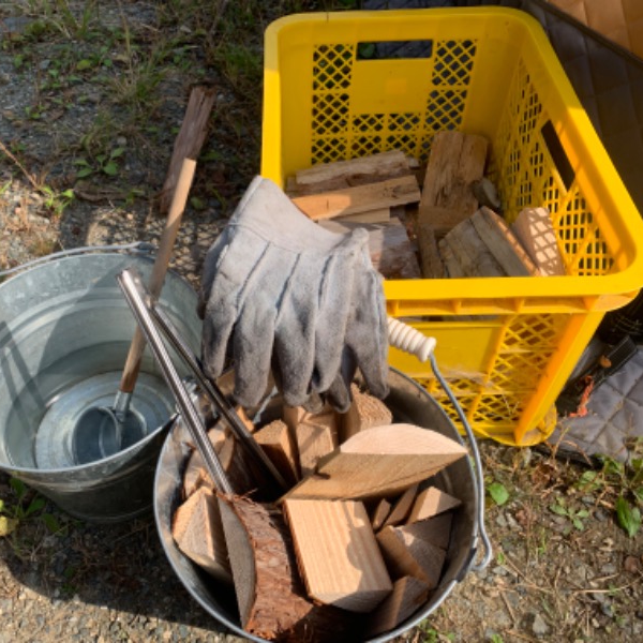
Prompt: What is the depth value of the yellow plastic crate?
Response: 109.0 cm

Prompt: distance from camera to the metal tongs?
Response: 81.3 cm

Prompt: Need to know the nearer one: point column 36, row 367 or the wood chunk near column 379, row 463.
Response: The wood chunk near column 379, row 463

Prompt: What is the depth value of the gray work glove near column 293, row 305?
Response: 77.3 cm

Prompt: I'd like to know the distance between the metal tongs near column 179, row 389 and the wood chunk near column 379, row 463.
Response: 18.9 cm

